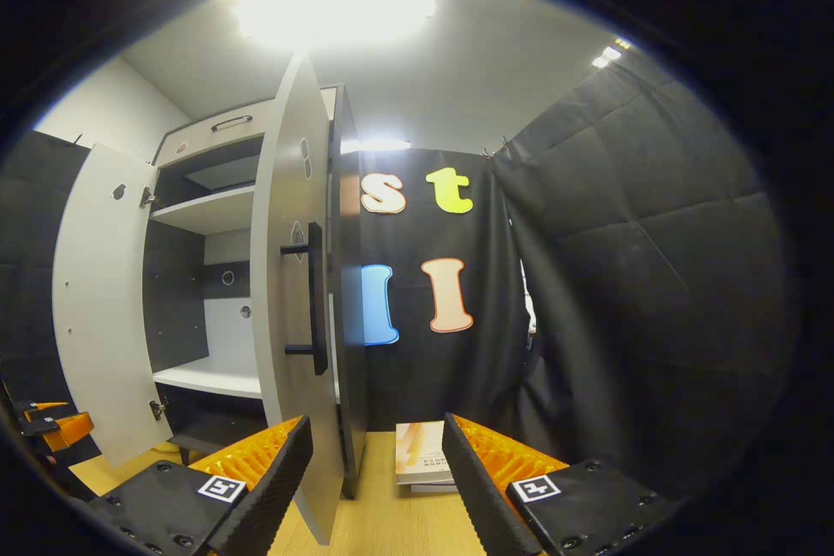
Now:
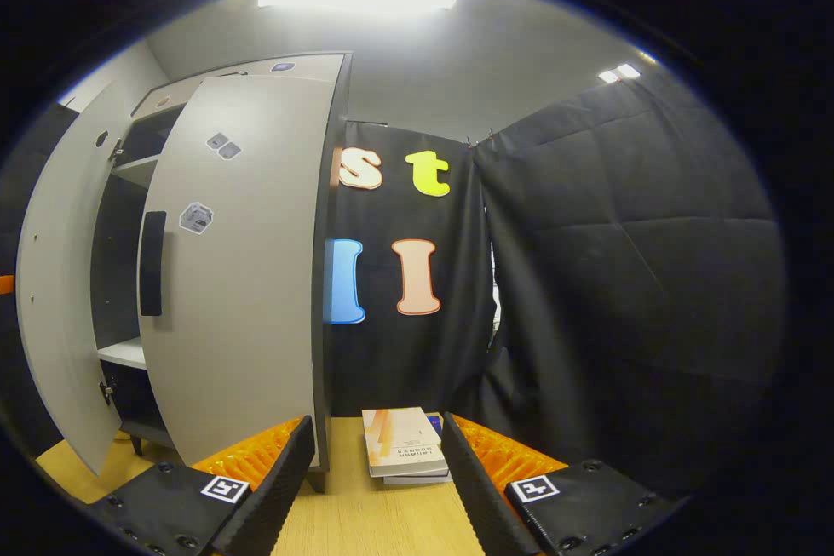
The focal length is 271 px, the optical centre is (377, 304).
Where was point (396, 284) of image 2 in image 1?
[428, 304]
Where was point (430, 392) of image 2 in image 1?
[468, 405]
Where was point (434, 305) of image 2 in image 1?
[467, 321]
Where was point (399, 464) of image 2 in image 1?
[423, 472]
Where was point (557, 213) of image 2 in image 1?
[575, 218]
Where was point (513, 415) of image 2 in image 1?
[550, 425]
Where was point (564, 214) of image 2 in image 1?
[581, 219]
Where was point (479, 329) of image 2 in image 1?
[513, 341]
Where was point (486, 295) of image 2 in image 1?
[518, 307]
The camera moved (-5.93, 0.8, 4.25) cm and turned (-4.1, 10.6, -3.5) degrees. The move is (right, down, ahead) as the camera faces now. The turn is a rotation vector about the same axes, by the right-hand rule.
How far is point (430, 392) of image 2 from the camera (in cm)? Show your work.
In image 1: (468, 405)
Lens distortion: too large to triangulate
Depth by eye ≈ 97.0 cm
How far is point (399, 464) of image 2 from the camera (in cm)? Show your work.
In image 1: (423, 472)
Lens distortion: too large to triangulate
Depth by eye ≈ 47.4 cm
